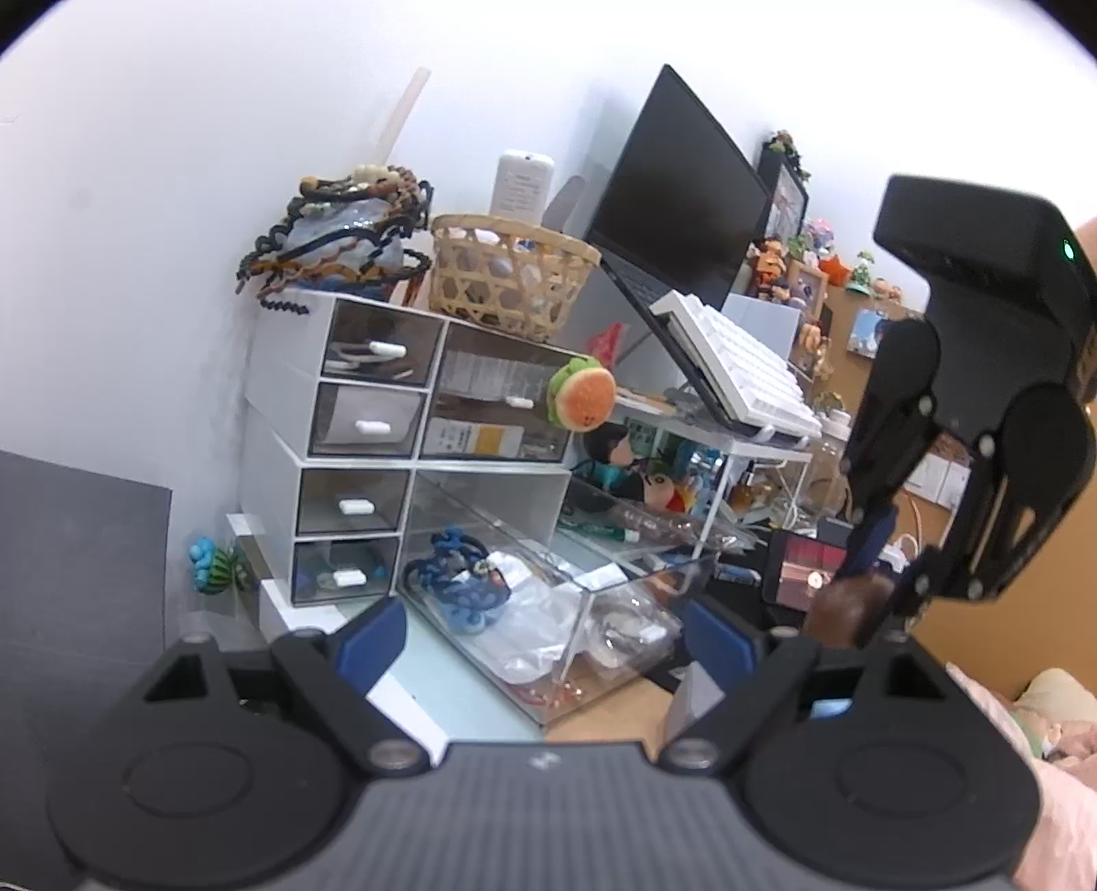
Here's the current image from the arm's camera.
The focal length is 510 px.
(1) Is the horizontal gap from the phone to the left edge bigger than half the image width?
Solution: yes
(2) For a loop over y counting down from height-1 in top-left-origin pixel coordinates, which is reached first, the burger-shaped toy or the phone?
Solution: the phone
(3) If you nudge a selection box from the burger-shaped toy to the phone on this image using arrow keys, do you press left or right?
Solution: right
